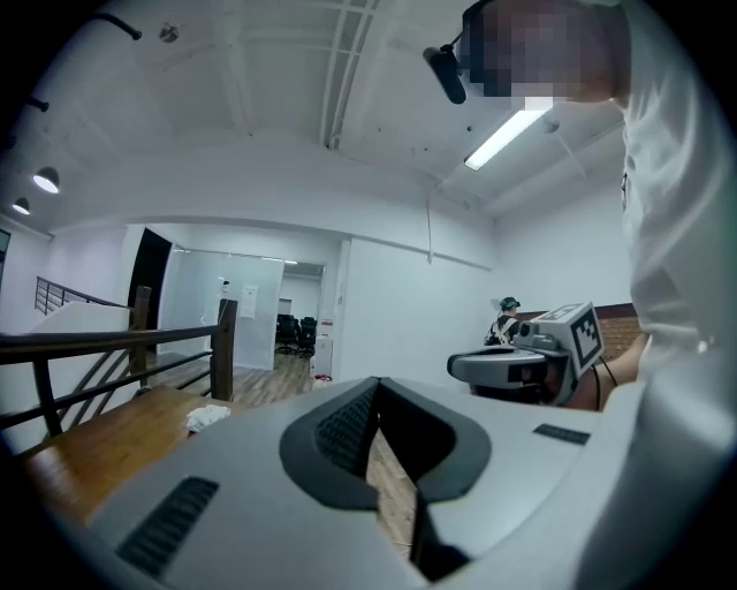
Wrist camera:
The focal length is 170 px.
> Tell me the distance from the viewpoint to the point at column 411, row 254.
Somewhere near 2.15 meters.
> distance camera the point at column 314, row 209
Maybe 1.82 meters.
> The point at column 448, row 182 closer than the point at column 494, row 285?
yes
